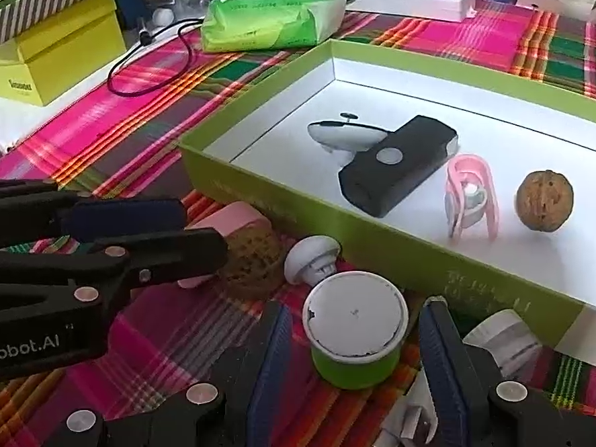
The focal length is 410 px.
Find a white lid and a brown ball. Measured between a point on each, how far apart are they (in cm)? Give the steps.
White lid: at (355, 315), depth ≈ 13.1 cm
Brown ball: at (546, 197), depth ≈ 17.7 cm
Gap across the image ≈ 9.7 cm
Depth gap = 17.7 - 13.1 = 4.6 cm
Total distance = √(gap across the image² + depth gap²) = √(9.7² + 4.6²) = 10.7 cm
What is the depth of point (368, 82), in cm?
29.5
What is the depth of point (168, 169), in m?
0.25
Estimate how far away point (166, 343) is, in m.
0.16
